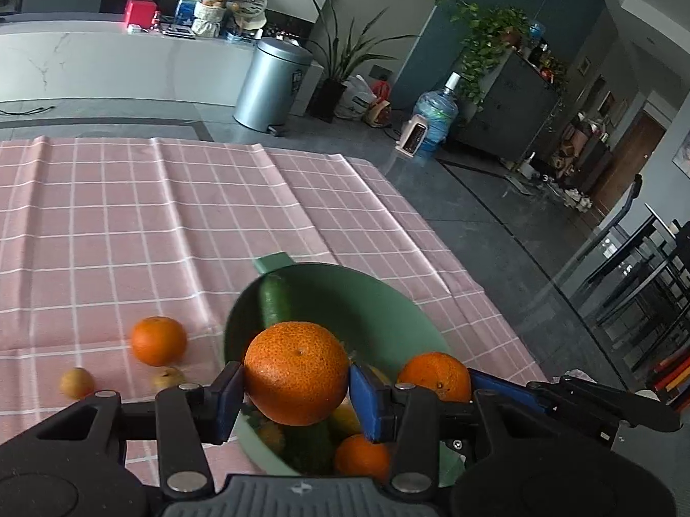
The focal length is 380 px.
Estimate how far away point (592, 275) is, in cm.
213.5
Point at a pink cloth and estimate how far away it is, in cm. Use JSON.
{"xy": [94, 225], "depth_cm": 35.4}
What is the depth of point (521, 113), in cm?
255.9
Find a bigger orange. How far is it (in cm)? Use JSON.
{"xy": [296, 373], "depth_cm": 14.3}
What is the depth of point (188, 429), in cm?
8.0
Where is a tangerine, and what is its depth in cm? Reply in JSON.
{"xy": [158, 341], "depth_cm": 26.3}
